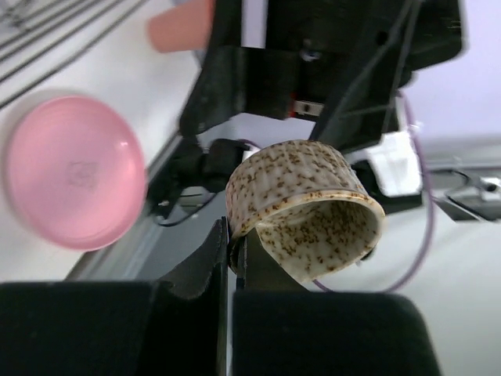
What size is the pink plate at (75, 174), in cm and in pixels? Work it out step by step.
Actual size ≈ 19.5 cm
Opposite edges: (21, 123), (132, 223)
Apparent size = sqrt((132 - 21)^2 + (223 - 123)^2) = 149 px
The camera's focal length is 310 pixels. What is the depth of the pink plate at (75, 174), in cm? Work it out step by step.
Depth = focal length * actual size / apparent size = 310 * 19.5 / 149 = 40.6 cm
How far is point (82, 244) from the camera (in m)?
0.39
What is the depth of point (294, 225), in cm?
17.5
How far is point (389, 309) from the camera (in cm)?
3.2
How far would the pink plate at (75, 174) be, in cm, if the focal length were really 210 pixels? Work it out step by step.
Depth = focal length * actual size / apparent size = 210 * 19.5 / 149 = 27.5 cm
